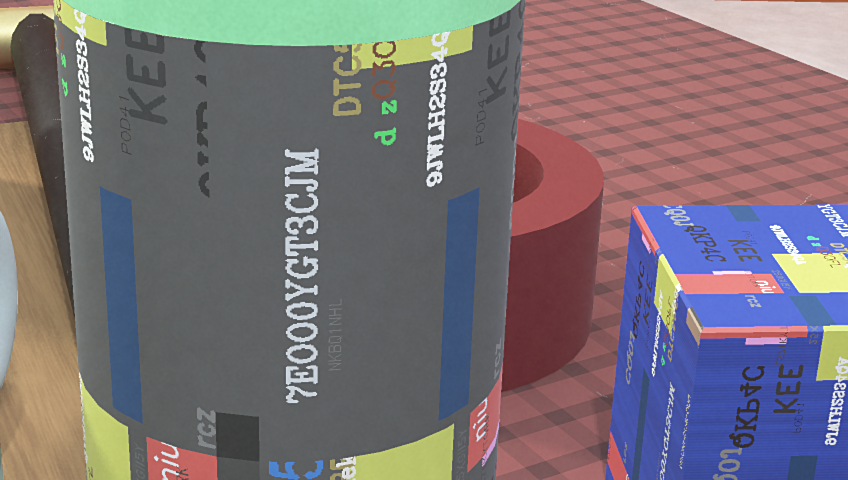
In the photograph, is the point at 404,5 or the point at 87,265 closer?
the point at 404,5

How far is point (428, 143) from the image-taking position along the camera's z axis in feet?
0.737

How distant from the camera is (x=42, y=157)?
525 millimetres

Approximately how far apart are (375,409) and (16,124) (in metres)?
0.407

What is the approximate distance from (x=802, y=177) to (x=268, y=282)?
39.7 centimetres

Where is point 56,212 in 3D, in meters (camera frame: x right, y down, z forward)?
(-0.117, -0.009, 0.481)

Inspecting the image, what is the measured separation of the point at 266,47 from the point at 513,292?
211mm

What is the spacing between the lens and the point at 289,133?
216mm

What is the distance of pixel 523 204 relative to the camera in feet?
1.393

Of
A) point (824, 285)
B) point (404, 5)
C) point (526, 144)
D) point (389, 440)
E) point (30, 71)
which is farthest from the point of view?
point (30, 71)

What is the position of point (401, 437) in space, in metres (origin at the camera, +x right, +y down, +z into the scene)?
(-0.004, 0.032, 0.244)

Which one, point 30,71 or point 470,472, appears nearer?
point 470,472

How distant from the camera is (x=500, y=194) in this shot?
245mm

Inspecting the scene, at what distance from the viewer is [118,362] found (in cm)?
24.3

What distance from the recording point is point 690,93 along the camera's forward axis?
672 millimetres

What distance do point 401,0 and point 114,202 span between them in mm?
55

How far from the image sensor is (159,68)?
0.216 m

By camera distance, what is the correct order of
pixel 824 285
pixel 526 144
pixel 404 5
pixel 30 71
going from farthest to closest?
pixel 30 71, pixel 526 144, pixel 824 285, pixel 404 5

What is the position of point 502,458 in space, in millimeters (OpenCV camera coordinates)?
(20, 57, 393)

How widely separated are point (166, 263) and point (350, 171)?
32 mm

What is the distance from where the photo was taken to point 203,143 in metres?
0.218

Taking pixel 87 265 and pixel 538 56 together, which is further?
pixel 538 56
